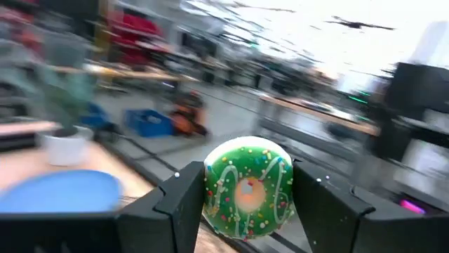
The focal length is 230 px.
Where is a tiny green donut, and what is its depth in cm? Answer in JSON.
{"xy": [248, 169], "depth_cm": 9.1}
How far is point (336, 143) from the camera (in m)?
2.572
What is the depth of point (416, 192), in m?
2.139
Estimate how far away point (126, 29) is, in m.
4.081
